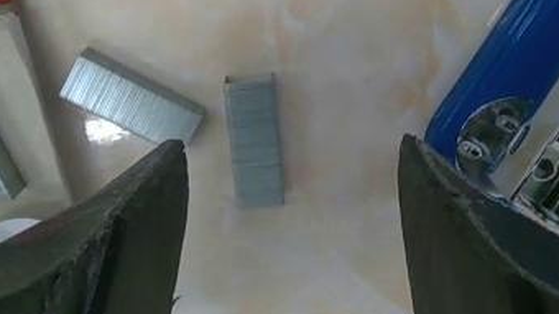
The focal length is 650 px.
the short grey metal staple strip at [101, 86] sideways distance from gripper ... 48 millimetres to the left
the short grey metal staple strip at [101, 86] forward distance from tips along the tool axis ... 18 millimetres
